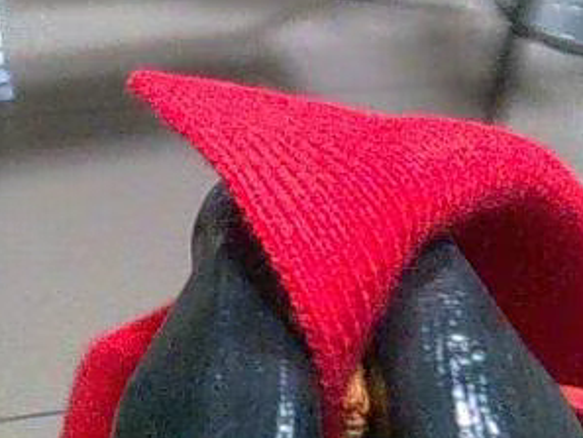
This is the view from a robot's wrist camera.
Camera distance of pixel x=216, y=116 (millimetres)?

76

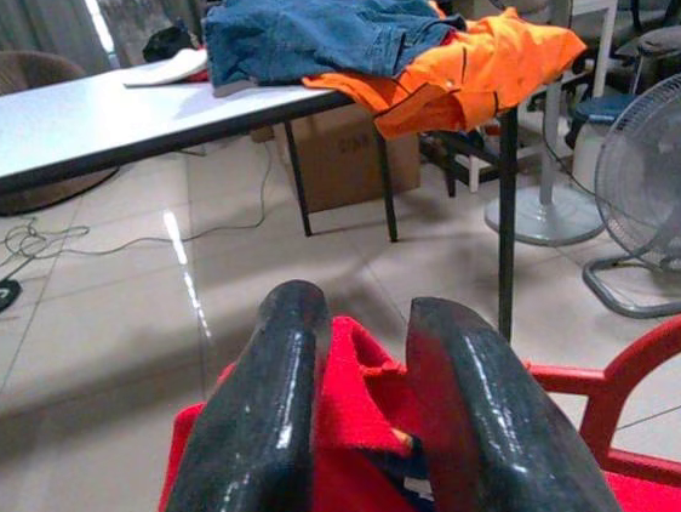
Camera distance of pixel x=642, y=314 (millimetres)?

1119

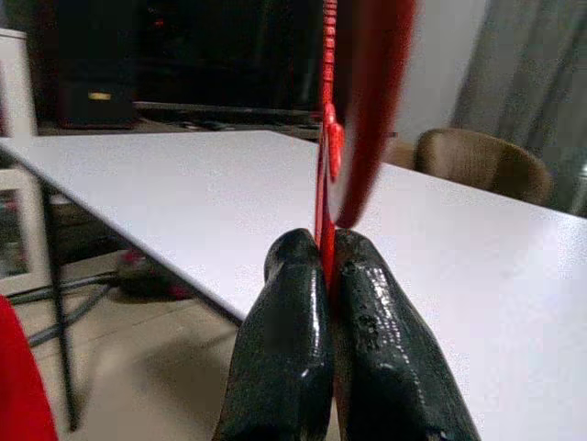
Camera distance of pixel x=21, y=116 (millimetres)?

1050

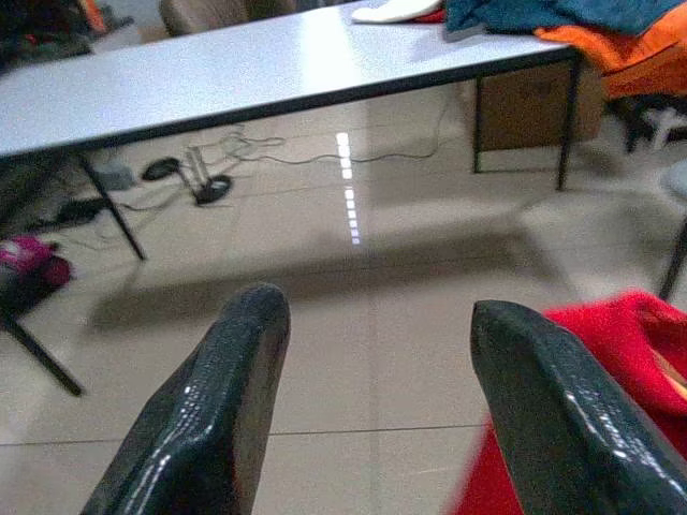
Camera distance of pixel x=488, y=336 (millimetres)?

91

